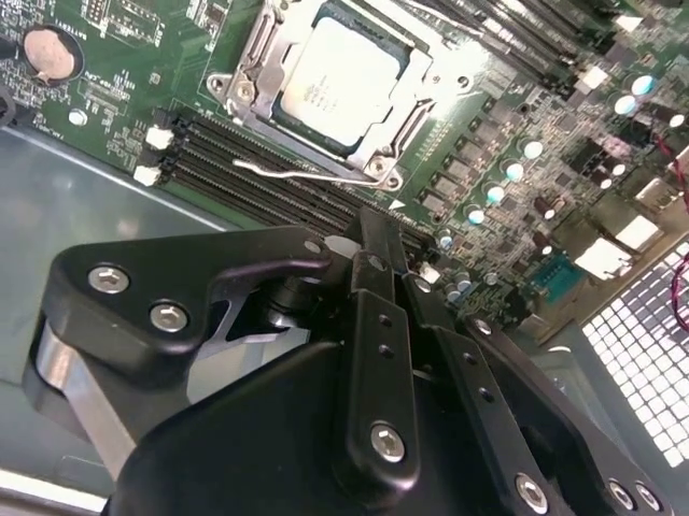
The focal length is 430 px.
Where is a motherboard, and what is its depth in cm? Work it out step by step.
Location: (515, 128)
Opposite edges: (104, 162), (675, 162)
Span in pixels = 675 − 104 = 571 px
Physical span ≈ 27.3 cm
Depth = focal length × physical span ÷ span in pixels = 430 × 27.3 ÷ 571 = 20.6 cm
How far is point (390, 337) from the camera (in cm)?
9.1
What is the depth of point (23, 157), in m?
0.20
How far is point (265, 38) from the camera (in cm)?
17.6
